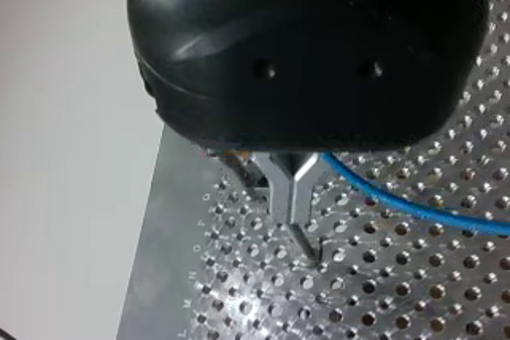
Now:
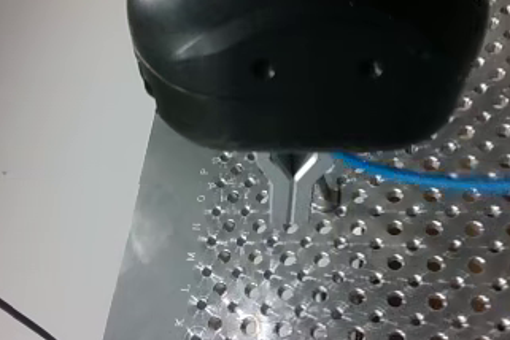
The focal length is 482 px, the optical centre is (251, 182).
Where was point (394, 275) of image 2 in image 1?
[368, 299]
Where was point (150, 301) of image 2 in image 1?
[155, 314]
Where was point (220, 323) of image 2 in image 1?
[217, 335]
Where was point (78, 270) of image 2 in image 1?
[75, 252]
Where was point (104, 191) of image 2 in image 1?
[98, 174]
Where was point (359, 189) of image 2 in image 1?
[340, 219]
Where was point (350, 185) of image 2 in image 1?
[332, 214]
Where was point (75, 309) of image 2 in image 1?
[73, 288]
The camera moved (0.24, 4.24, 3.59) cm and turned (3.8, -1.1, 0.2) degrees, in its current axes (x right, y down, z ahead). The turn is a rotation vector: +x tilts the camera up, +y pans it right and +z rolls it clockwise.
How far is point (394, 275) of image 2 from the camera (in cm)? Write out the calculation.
In image 1: (368, 299)
Lens distortion: small
Corrected for the turn = (368, 299) rotated by (-3.8, 1.1, -0.2) degrees = (381, 334)
Shift in y = 334 − 275 = 59 px
Pixels from centre = 334 − 182 = 152 px
Depth = (focal length × move down − pixels from centre × move ahead) ÷ shift = (482 × 4.24 − 152 × 3.59) ÷ 59 = (2043.68 − 545.68) ÷ 59 = 1498 ÷ 59 = 25.4 cm
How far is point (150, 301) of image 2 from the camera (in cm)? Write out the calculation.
In image 1: (155, 314)
Lens distortion: small
Corrected for the turn = (155, 314) rotated by (-3.8, 1.1, -0.2) degrees = (163, 349)
Shift in y = 349 − 301 = 48 px
Pixels from centre = 349 − 182 = 167 px
Depth = (focal length × move down − pixels from centre × move ahead) ÷ shift = (482 × 4.24 − 167 × 3.59) ÷ 48 = (2043.68 − 599.53) ÷ 48 = 1444.15 ÷ 48 = 30.1 cm
